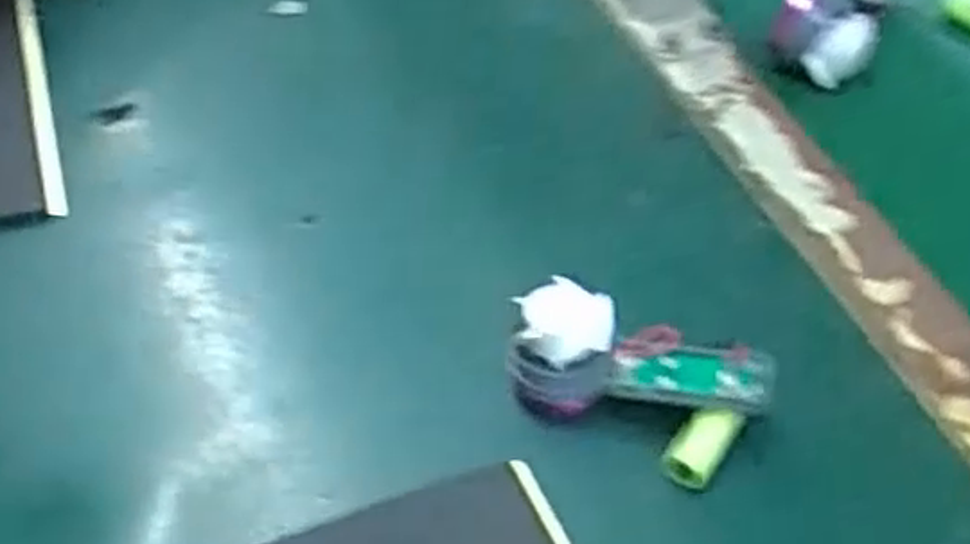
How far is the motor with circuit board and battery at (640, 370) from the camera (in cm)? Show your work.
Opposite edges: (512, 300), (771, 398)
Physical size ~ 9.9 cm
Apparent size = sqrt((771 - 512)**2 + (398 - 300)**2) = 277 px
Focal length ~ 1180 px
Depth = focal length * physical size / apparent size = 1180 * 9.9 / 277 = 42.2 cm
